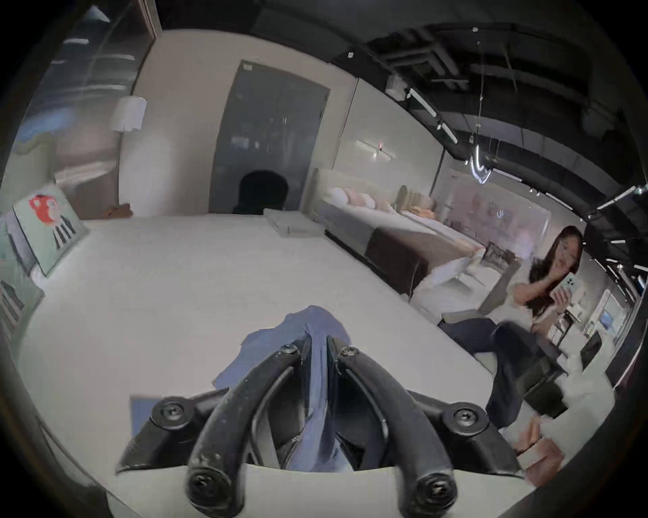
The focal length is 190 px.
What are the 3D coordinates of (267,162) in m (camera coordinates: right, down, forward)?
(-0.824, -1.384, 2.456)

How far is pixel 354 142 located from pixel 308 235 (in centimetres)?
273.4

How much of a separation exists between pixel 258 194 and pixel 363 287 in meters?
1.479

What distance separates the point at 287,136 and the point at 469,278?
4.001 metres

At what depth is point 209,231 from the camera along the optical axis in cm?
83.4

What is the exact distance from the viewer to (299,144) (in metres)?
2.550

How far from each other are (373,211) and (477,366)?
2680 millimetres

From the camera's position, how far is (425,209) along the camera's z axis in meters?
4.814

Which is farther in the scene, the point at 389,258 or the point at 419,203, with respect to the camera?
the point at 419,203

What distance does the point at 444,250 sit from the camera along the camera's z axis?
6.231ft

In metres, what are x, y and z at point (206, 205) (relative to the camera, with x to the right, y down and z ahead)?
(-1.638, -0.741, 2.264)

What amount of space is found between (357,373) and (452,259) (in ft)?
7.677

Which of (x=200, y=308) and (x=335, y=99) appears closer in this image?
(x=200, y=308)

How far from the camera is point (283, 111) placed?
7.030ft

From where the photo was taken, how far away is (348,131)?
278.7cm

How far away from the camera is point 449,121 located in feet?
9.221

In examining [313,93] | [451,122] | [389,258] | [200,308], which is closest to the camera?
[200,308]

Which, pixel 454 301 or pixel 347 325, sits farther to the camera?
pixel 454 301

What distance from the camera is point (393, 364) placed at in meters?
0.426

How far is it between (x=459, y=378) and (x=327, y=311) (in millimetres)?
464

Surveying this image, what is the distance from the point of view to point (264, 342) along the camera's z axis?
1.287ft

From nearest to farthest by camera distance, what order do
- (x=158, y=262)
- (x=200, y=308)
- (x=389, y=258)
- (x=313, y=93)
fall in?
1. (x=200, y=308)
2. (x=158, y=262)
3. (x=389, y=258)
4. (x=313, y=93)

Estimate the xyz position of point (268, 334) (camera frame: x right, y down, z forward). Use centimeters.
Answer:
(-13.4, 18.0, 42.0)
